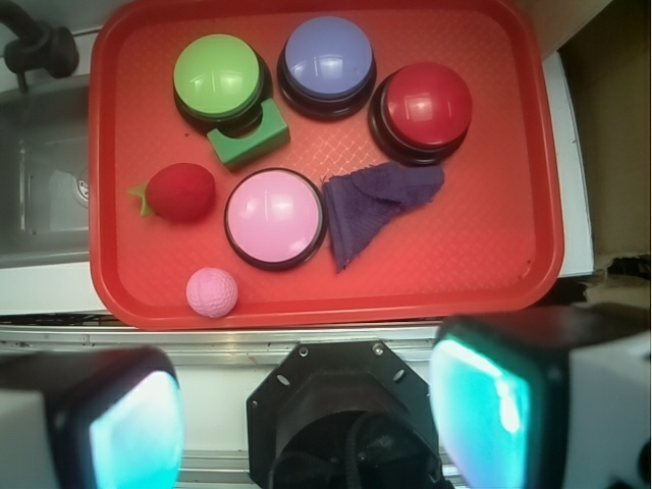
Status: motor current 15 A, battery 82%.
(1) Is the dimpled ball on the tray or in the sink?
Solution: Tray
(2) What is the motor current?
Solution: 15 A
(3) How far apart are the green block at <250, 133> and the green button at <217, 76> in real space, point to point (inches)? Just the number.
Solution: 2.0
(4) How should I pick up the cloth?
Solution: Pinch a raised fold and lift it straight up.
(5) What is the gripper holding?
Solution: Nothing
